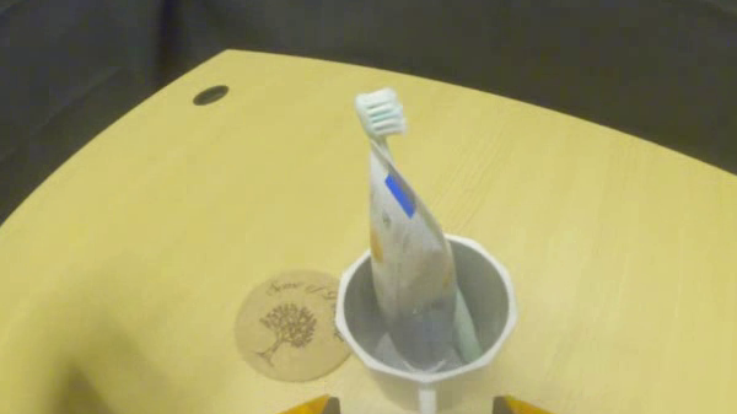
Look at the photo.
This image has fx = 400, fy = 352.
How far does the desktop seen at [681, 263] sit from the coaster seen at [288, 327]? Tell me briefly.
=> The distance is about 0.300 m.
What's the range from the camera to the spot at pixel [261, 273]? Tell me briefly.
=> Its depth is about 0.275 m.
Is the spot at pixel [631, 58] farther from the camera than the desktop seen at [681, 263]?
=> Yes.
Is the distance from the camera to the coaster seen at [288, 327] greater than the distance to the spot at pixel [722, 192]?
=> No.
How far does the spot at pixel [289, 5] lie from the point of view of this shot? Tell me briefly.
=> Looks like 0.701 m.
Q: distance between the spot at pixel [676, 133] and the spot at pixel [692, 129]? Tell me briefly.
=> 0.023 m
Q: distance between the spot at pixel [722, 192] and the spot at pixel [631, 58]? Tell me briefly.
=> About 0.205 m, straight-line.
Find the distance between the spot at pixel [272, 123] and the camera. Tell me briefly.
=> The camera is 0.417 m from the spot at pixel [272, 123].
